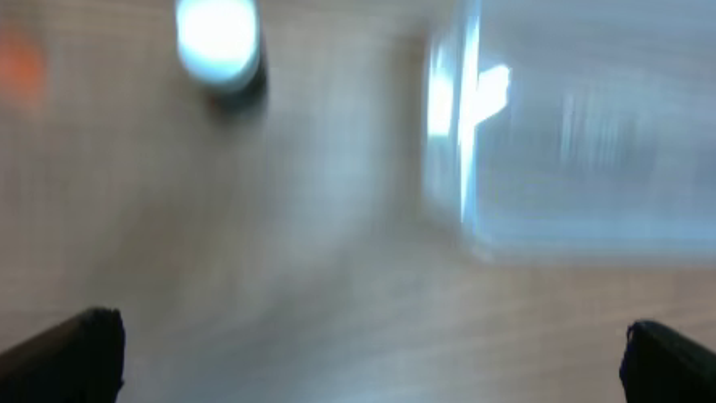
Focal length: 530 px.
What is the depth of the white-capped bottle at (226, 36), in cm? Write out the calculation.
Physical size ≈ 3.0 cm
Opposite edges: (176, 41), (261, 34)
Size in pixels = sqrt((261 - 176)^2 + (41 - 34)^2) = 85 px
Distance = focal length * physical size / size in pixels = 530 * 3.0 / 85 = 18.7 cm
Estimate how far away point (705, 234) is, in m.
0.345
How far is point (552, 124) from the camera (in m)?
0.328
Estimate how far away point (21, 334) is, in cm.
27.1
